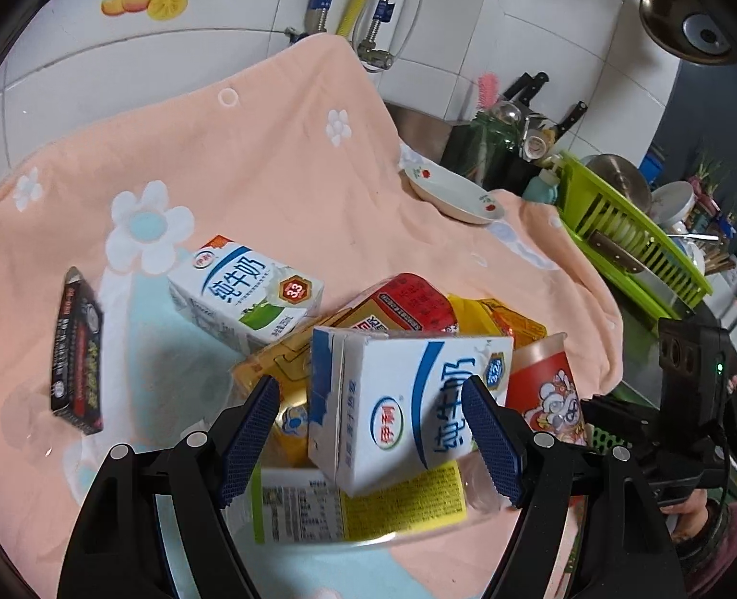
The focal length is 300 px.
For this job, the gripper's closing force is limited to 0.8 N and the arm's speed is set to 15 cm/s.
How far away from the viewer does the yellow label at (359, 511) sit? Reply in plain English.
The camera is 0.103 m from the yellow label at (359, 511).

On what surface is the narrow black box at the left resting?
On the pink floral cloth

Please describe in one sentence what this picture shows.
A black two-fingered gripper is positioned around a white and blue carton among other packaged goods on a pink floral cloth, with kitchenware in the background.

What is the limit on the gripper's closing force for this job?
0.8 N

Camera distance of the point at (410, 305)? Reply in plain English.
It's roughly 0.182 m from the lens.

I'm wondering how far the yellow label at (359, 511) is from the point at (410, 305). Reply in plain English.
Roughly 0.121 m.

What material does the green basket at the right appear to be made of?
Plastic

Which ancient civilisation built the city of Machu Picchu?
Machu Picchu was built by the Inca civilisation.

